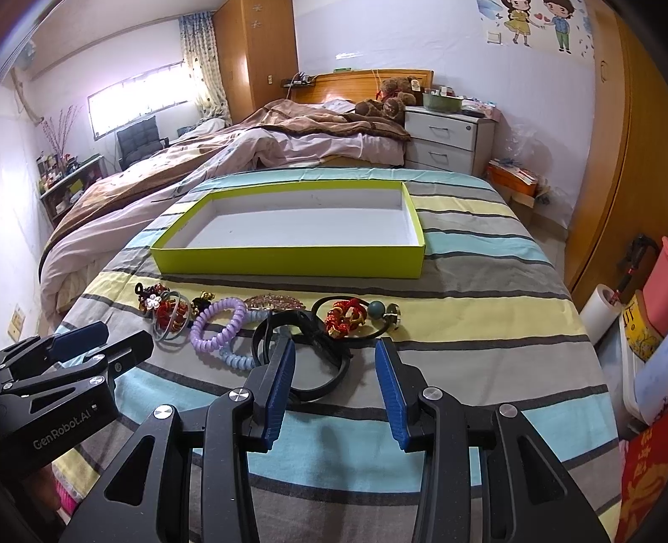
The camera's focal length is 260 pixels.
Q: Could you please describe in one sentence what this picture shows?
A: Black gripper jaws with blue tips reach towards a pile of hair ties and bracelet-like accessories in front of a shallow tray, with a bed and furniture behind.
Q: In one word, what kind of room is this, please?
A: Bedroom
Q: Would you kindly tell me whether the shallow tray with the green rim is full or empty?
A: The tray is empty.
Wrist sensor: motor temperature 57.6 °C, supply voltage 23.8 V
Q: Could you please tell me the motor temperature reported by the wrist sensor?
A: It is 57.6 °C.
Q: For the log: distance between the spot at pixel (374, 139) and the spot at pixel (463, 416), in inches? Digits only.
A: 49.7
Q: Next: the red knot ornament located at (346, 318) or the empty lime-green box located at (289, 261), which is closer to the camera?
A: red knot ornament
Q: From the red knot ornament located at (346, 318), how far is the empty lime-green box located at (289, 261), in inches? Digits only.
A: 3.2
